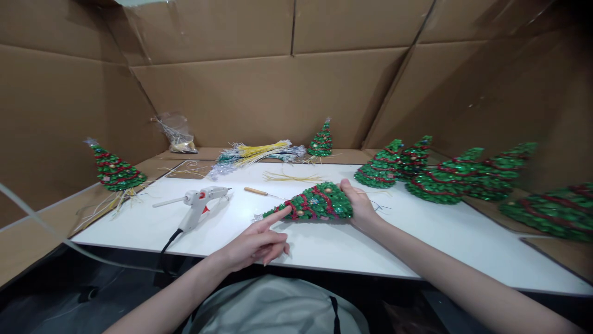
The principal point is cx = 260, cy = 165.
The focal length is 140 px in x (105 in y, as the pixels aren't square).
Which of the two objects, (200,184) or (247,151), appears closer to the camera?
(200,184)

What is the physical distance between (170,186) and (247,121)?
0.45 meters

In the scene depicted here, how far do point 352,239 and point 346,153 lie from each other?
485mm

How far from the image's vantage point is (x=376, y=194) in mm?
383

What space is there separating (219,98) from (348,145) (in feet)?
2.07

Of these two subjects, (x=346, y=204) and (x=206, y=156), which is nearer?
(x=346, y=204)

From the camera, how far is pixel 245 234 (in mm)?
231

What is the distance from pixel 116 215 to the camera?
0.34 m

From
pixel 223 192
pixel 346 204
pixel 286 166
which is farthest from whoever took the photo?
pixel 286 166

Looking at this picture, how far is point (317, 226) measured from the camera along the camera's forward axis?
30.1 cm

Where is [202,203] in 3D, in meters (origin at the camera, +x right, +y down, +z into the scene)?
(-0.125, 0.107, 0.310)

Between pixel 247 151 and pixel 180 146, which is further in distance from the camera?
pixel 180 146

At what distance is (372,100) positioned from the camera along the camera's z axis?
0.53 m

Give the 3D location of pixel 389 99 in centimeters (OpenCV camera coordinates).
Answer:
(45.8, -31.5, 51.5)

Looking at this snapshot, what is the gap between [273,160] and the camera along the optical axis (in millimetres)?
586

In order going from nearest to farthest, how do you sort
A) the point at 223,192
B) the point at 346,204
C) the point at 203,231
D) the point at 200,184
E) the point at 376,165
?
the point at 346,204, the point at 203,231, the point at 223,192, the point at 376,165, the point at 200,184

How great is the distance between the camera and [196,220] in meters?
0.31

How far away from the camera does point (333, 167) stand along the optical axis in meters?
0.53

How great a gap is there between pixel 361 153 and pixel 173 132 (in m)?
0.88

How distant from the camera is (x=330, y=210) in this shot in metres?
0.27

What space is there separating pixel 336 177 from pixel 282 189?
19.0 cm

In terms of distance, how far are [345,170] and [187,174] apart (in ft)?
1.82

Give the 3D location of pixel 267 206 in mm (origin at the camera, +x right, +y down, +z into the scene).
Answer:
(16, 135, 360)
